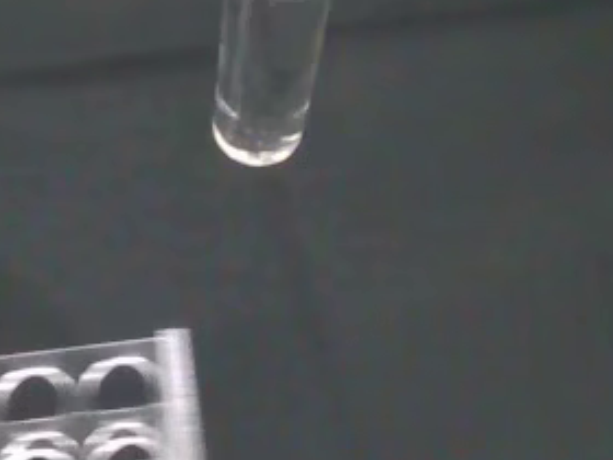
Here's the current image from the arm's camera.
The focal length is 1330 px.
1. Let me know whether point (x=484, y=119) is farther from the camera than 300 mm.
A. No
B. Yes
B
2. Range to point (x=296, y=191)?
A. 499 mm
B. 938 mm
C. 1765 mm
A
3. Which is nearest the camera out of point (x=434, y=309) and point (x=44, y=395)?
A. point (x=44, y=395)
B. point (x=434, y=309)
A
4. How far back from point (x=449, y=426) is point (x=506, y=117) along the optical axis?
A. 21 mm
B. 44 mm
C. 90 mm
C
